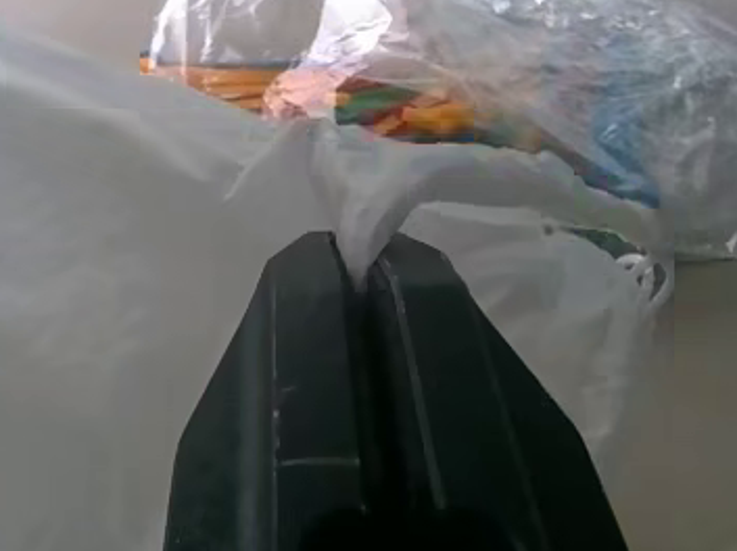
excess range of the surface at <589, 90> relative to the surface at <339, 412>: 327 mm
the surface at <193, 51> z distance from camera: 360 mm
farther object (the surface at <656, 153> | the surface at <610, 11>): the surface at <610, 11>
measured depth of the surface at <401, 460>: 66 mm
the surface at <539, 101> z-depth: 371 mm
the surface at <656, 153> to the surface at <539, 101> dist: 57 mm
